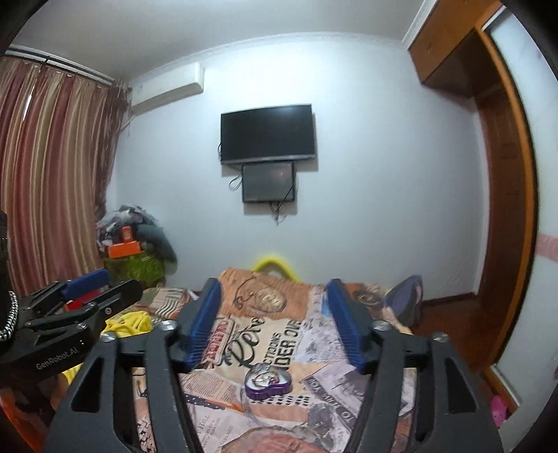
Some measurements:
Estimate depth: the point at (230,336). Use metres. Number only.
0.60
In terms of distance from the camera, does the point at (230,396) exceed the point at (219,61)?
no
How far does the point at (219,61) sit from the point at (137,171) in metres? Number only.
1.35
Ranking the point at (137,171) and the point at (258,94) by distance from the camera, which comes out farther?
point at (137,171)
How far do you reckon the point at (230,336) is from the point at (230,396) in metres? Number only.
0.27
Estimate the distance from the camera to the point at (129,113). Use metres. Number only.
1.76
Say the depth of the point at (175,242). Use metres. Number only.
1.83
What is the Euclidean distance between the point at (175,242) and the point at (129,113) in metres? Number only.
1.59
